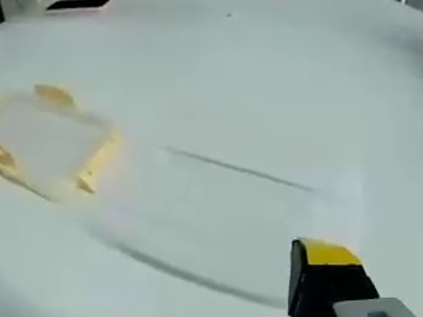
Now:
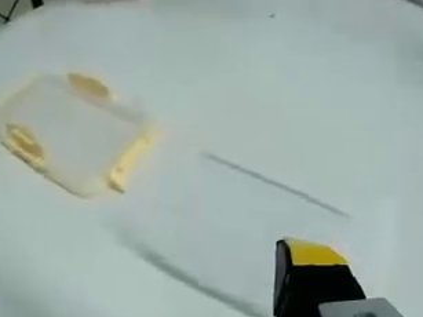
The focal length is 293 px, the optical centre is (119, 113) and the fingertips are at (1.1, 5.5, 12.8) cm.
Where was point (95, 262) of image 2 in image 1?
[73, 262]
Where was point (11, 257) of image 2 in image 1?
out of view
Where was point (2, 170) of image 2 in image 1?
out of view
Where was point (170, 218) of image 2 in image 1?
[142, 213]
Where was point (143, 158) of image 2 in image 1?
[111, 160]
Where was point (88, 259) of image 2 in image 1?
[66, 260]
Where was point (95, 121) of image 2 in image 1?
[62, 129]
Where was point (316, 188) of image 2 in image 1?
[288, 171]
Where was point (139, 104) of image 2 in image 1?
[104, 110]
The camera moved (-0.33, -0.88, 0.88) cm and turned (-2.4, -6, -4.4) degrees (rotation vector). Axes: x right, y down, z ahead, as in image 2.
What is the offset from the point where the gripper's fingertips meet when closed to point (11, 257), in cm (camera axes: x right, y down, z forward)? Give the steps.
In image 1: out of view, so can't triangulate
Depth by eye ≈ 20.5 cm
Right of the camera ≈ -8.7 cm
Down from the camera ≈ 11.7 cm
Offset = (right, down, depth) - fingertips = (-8.7, 11.7, 20.5) - (1.1, 5.5, 12.8) = (-9.8, 6.2, 7.7) cm
Between the fingers? no
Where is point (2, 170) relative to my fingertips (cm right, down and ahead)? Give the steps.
In image 1: out of view, so can't triangulate
Depth by eye ≈ 27.8 cm
Right of the camera ≈ -12.0 cm
Down from the camera ≈ 5.8 cm
Offset = (right, down, depth) - fingertips = (-12.0, 5.8, 27.8) - (1.1, 5.5, 12.8) = (-13.1, 0.3, 15.0) cm
Between the fingers? no
